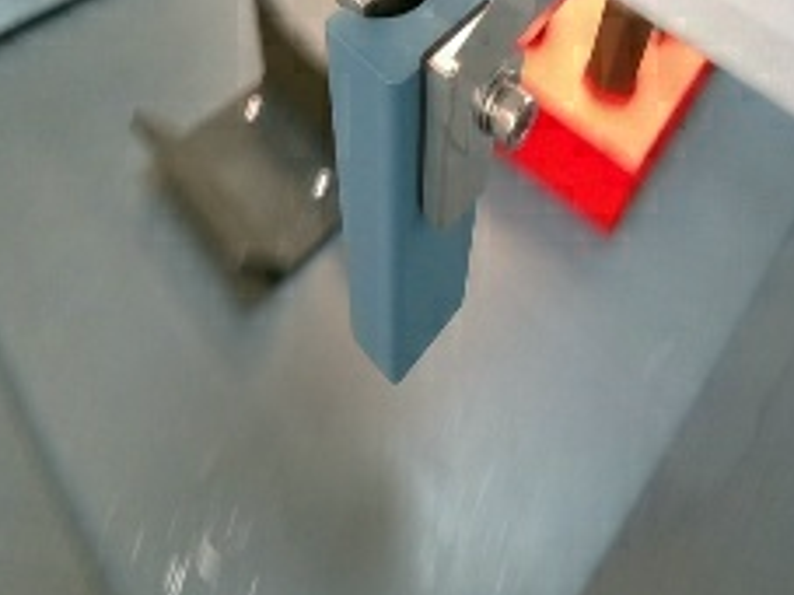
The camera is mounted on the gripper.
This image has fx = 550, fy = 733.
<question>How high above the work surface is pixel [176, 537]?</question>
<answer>about 0.0 centimeters</answer>
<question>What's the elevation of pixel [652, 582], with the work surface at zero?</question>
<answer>about 2.8 centimeters</answer>
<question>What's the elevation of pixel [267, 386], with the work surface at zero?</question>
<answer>about 0.0 centimeters</answer>
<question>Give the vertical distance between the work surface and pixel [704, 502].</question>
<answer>about 3.1 centimeters</answer>
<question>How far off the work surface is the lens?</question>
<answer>about 27.3 centimeters</answer>
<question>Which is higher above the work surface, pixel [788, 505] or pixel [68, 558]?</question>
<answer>pixel [788, 505]</answer>
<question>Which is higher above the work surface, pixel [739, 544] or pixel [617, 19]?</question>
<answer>pixel [617, 19]</answer>
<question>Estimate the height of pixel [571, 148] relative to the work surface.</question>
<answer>about 3.4 centimeters</answer>
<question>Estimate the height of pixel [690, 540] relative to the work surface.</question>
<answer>about 3.3 centimeters</answer>
